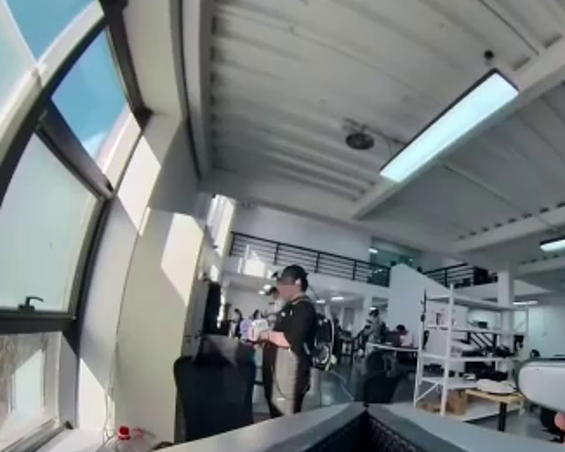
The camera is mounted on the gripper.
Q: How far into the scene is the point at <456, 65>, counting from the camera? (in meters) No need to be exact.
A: It's about 1.25 meters away.
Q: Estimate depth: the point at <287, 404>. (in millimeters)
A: It's about 1491 millimeters away.
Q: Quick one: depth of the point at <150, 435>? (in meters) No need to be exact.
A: Its depth is about 1.28 meters.
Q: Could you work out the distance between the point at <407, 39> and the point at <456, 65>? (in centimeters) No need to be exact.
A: I'd say 33 centimeters.
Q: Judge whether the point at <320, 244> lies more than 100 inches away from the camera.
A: Yes.
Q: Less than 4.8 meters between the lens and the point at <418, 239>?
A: Yes.
